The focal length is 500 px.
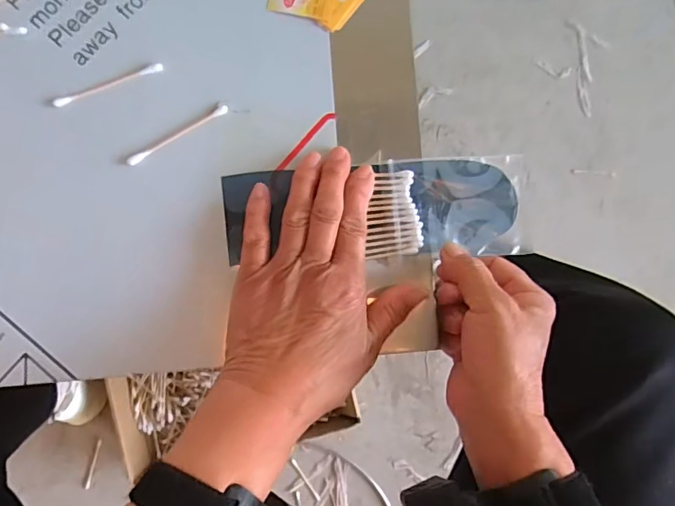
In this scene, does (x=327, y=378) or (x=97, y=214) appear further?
(x=97, y=214)

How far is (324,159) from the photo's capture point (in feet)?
1.069

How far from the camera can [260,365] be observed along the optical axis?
0.913ft

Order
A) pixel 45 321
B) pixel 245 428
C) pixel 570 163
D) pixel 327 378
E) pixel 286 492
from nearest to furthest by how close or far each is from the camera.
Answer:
1. pixel 245 428
2. pixel 327 378
3. pixel 45 321
4. pixel 286 492
5. pixel 570 163

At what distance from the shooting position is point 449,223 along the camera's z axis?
0.336 metres

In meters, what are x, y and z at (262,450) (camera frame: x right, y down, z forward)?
(-0.038, 0.100, 0.256)

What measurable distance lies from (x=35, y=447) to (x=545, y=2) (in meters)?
1.037

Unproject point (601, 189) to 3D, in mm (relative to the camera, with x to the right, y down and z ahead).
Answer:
(432, -104, 825)

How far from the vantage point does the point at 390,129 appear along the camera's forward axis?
0.339m

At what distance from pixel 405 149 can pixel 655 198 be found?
680 millimetres

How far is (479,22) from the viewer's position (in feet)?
2.765

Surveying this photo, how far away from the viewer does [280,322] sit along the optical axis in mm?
290

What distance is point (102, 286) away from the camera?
0.320 metres

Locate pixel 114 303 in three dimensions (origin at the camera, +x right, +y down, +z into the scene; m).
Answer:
(-0.142, 0.032, 0.321)

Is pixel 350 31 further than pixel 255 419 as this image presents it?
Yes

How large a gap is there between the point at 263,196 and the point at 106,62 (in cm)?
13.8

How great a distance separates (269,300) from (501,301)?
13.4 centimetres

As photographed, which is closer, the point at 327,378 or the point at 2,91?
the point at 327,378

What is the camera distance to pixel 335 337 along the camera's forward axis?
289 millimetres

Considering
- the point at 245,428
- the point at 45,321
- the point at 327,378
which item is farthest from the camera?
the point at 45,321

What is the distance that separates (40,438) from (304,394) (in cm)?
62.3

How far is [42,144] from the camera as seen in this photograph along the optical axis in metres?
0.320

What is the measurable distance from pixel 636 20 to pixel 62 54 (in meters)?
0.898
